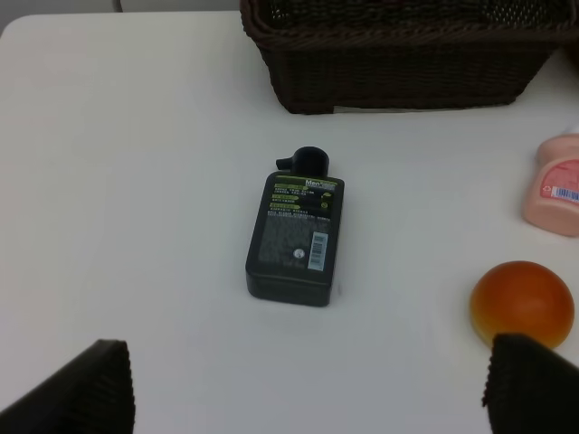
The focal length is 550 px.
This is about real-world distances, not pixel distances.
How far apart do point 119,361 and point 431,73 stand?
425 mm

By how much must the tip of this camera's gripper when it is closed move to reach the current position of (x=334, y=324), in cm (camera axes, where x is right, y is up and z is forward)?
(2.5, -4.4, 26.8)

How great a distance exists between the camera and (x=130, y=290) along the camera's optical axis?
1.325 feet

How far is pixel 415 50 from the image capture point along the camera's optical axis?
0.449 meters

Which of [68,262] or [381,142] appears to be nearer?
[68,262]

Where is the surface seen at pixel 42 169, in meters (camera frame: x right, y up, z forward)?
(-0.215, 0.043, 0.473)

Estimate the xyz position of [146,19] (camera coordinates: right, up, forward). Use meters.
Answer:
(-0.164, 0.223, 0.613)

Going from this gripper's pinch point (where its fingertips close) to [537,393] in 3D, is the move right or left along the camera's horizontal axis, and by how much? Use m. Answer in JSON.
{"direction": "right", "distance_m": 0.041}

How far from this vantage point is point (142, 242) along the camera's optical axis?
1.412ft

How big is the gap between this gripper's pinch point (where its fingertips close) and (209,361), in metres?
0.264

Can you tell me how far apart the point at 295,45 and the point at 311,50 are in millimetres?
15

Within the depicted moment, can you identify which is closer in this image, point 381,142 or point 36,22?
point 381,142

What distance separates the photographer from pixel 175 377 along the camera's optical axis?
36.5 cm

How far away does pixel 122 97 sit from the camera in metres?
0.533

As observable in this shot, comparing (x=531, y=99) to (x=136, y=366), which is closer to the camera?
(x=136, y=366)

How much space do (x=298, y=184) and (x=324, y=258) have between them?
70 millimetres

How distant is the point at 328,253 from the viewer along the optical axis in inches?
15.21

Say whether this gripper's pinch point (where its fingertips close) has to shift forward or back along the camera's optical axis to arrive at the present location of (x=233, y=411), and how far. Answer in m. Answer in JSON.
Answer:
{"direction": "forward", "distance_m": 0.228}

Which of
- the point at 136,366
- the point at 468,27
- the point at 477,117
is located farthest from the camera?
the point at 477,117

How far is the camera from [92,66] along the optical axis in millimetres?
560

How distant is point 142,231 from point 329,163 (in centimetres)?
17.1

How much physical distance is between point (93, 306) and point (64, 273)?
3.9cm

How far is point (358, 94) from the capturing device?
0.498 metres

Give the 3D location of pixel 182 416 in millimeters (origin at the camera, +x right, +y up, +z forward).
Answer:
(-71, -124, 349)

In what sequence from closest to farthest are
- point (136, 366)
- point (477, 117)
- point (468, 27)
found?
point (136, 366), point (468, 27), point (477, 117)

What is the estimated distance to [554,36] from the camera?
436 millimetres

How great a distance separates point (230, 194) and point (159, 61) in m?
0.196
